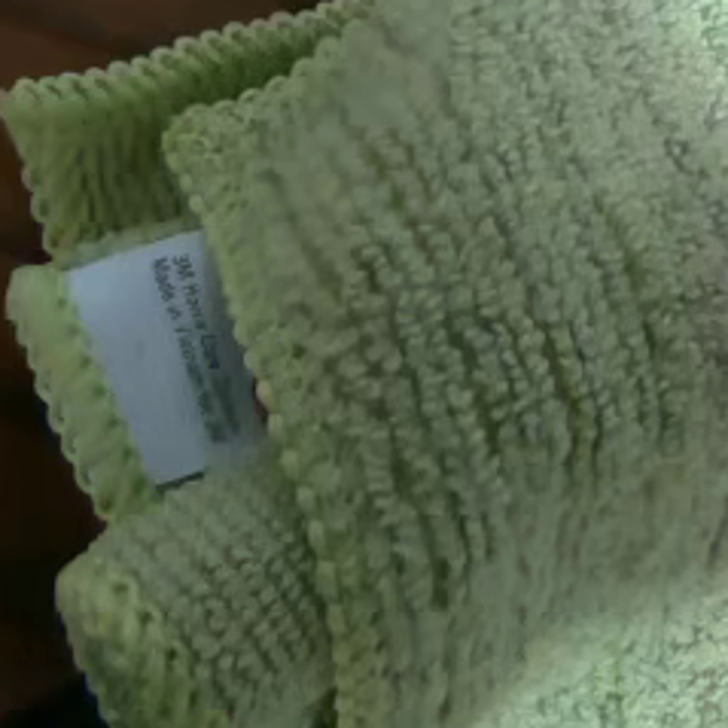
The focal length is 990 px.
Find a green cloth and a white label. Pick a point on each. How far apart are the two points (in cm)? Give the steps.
Green cloth: pixel (650, 196), depth ≈ 9.5 cm
White label: pixel (147, 290), depth ≈ 8.8 cm
Offset in the image plane ≈ 4.7 cm
Depth offset = 9.5 - 8.8 = 0.7 cm
Straight-line distance = sqrt(offset in the image plane^2 + depth offset^2) = sqrt(4.7^2 + 0.7^2) = 4.8 cm
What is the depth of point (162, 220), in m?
0.10
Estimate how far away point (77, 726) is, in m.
0.08
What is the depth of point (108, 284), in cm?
8.7
